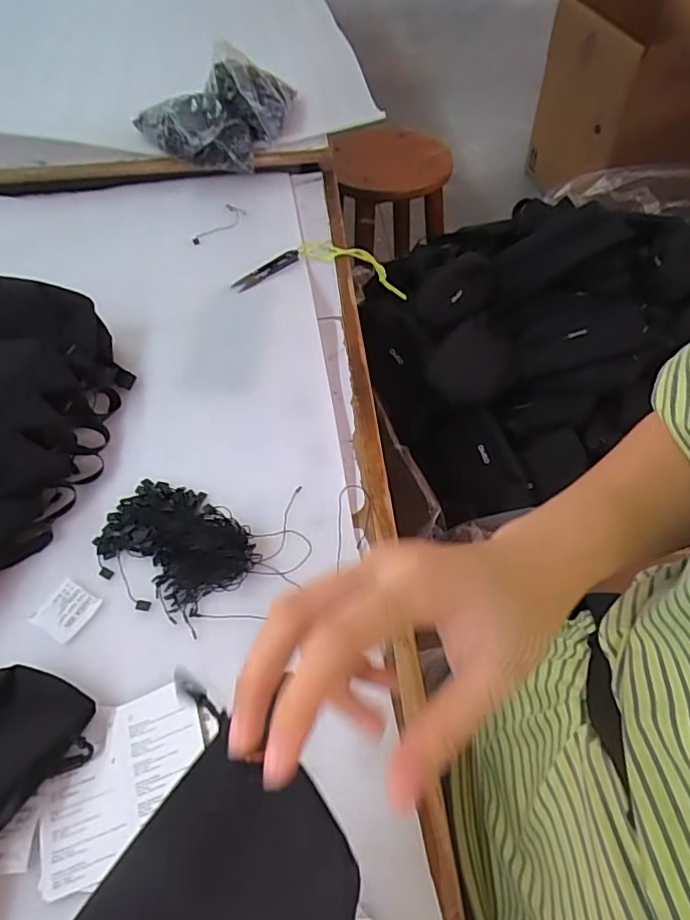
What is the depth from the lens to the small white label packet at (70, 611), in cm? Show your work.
Edge pixels: (86, 590), (47, 634)
Actual size parallel to the image plane ≈ 4.4 cm
Size in pixels = √((86 - 47)² + (634 - 590)²) = 59 px
Focal length ≈ 580 px
Distance = focal length · actual size / size in pixels = 580 · 4.4 / 59 = 43.3 cm
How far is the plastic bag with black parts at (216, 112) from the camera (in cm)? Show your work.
Edge pixels: (247, 57), (169, 156)
Actual size parallel to the image plane ≈ 17.1 cm
Size in pixels = √((247 - 169)² + (156 - 57)²) = 126 px
Distance = focal length · actual size / size in pixels = 580 · 17.1 / 126 = 78.7 cm
